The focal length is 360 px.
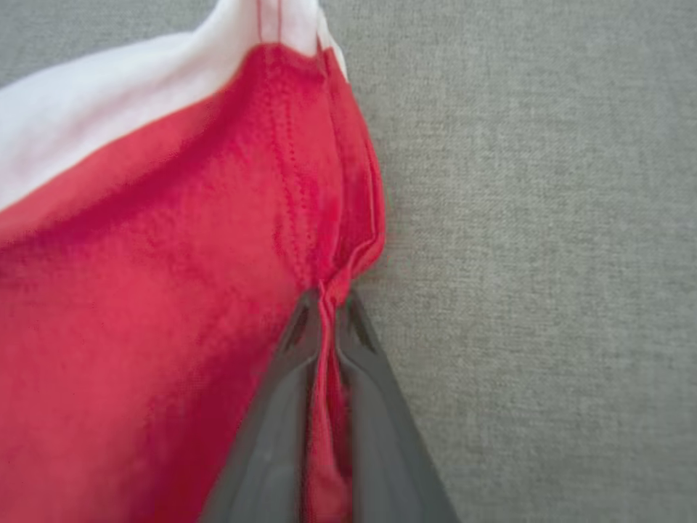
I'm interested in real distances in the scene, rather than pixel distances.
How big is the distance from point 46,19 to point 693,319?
241 millimetres

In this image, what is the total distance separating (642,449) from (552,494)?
0.082ft

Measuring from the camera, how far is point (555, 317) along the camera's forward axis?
9.1 centimetres

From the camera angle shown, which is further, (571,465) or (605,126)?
(605,126)

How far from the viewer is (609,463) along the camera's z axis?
8.2 centimetres

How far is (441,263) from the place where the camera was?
0.317ft

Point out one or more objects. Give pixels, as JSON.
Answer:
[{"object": "shorts", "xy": [94, 291]}]

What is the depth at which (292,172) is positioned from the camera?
107 millimetres

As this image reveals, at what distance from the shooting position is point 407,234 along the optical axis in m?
0.099

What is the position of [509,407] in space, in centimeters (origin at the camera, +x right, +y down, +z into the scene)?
(4.1, 3.7, 8.7)

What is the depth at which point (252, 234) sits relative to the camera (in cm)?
10.1

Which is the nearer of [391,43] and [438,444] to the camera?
[438,444]

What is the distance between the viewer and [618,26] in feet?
0.370

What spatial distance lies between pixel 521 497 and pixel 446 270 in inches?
2.36

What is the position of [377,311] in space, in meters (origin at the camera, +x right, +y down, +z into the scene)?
(0.008, 0.014, 0.095)

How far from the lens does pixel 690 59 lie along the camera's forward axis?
107 mm

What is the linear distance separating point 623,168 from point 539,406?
70 mm
